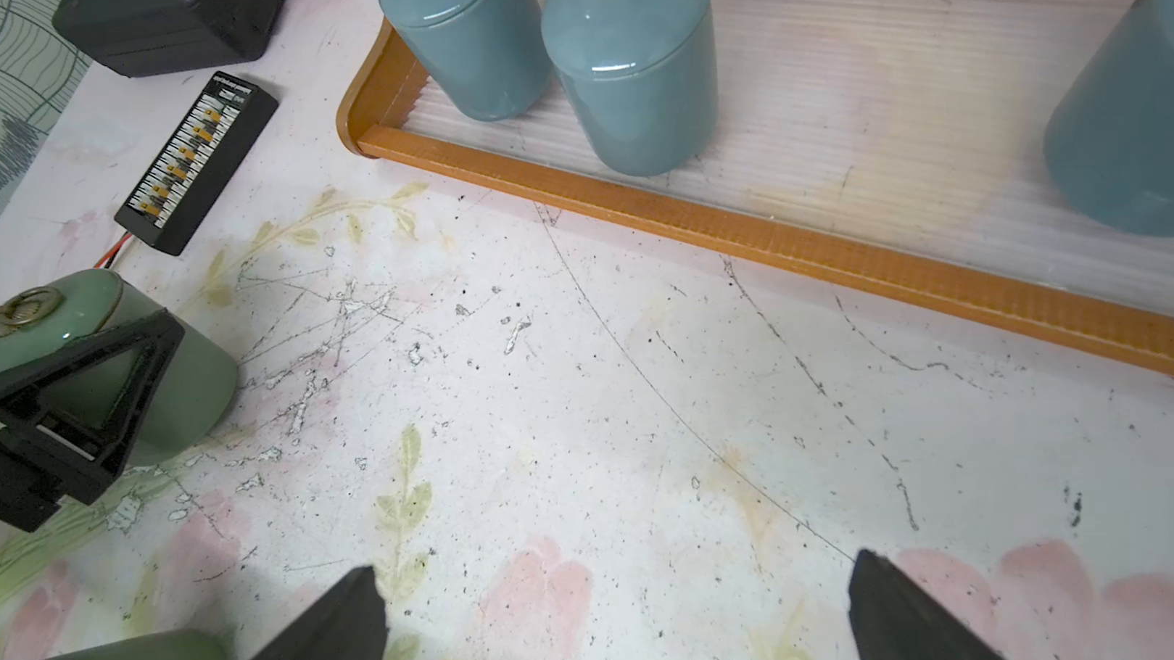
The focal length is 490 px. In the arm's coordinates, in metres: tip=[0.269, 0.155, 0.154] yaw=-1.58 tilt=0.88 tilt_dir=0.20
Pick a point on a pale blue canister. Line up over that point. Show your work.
Pale blue canister: at (457, 0)
Going straight down, the gripper lands at: (693, 556)
Error right in the picture ≈ -0.090 m
Error up in the picture ≈ 0.232 m
Picture right, in the arm's axes = (cos(yaw), sin(yaw)) = (cos(-1.58), sin(-1.58)) = (-0.009, -1.000)
Picture up, in the arm's axes = (-sin(yaw), cos(yaw)) = (1.000, -0.009)
Move = error right · picture right + error up · picture up = -0.090 · (-0.009, -1.000) + 0.232 · (1.000, -0.009) = (0.233, 0.088) m
Goal = tip + move = (0.269, 0.155) + (0.233, 0.088) = (0.502, 0.243) m
Distance to move = √(0.233² + 0.088²) = 0.249 m
Lined up before moving (within 0.02 m)? 0.249 ≥ 0.02, so no
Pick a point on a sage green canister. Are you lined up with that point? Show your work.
Sage green canister: at (90, 302)
Going straight down, the gripper lands at: (693, 556)
Error right in the picture ≈ -0.299 m
Error up in the picture ≈ 0.111 m
Picture right, in the arm's axes = (cos(yaw), sin(yaw)) = (cos(-1.58), sin(-1.58)) = (-0.009, -1.000)
Picture up, in the arm's axes = (-sin(yaw), cos(yaw)) = (1.000, -0.009)
Move = error right · picture right + error up · picture up = -0.299 · (-0.009, -1.000) + 0.111 · (1.000, -0.009) = (0.114, 0.298) m
Goal = tip + move = (0.269, 0.155) + (0.114, 0.298) = (0.383, 0.453) m
Distance to move = √(0.114² + 0.298²) = 0.319 m
Lined up (within 0.02 m)? 0.319 ≥ 0.02, so no
